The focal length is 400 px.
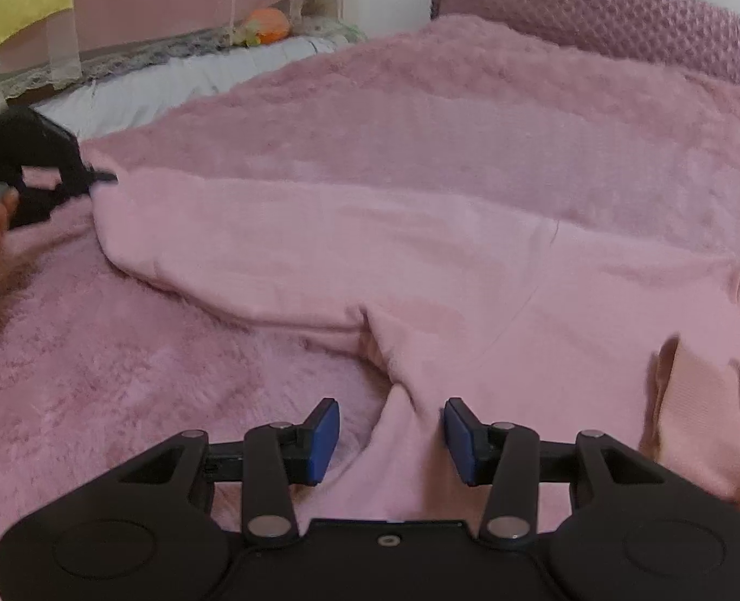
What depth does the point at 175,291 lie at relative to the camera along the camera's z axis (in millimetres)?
240

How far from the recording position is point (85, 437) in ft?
0.514

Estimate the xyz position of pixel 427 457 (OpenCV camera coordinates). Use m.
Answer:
(0.021, 0.058, 0.140)

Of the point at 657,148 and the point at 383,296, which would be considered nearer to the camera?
the point at 383,296

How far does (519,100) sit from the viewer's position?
77.3 centimetres

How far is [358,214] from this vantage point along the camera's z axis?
12.03 inches

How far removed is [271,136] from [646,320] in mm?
526

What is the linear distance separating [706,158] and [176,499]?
3.102 ft

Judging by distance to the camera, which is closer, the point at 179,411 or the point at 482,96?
the point at 179,411

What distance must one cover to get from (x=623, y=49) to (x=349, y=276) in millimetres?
1400

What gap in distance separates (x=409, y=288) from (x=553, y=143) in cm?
45.3

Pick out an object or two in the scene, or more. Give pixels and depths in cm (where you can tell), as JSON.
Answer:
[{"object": "pink plush blanket", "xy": [495, 101], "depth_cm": 75.6}, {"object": "grey sheet", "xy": [181, 79], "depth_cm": 87.0}, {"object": "yellow cloth", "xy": [2, 4]}, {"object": "small pink sweatshirt", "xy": [441, 269], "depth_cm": 25.4}, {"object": "mauve quilted headboard cushion", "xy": [630, 20], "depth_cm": 90.6}, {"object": "orange toy", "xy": [268, 22], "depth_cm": 101.2}]

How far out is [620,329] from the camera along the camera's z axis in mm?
210

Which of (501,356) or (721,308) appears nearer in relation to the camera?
(501,356)

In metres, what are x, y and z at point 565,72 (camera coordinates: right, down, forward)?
(0.480, -0.579, 0.803)

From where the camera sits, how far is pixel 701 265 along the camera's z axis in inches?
9.85

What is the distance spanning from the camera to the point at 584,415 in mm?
166

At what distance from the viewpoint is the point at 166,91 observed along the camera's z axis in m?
0.843
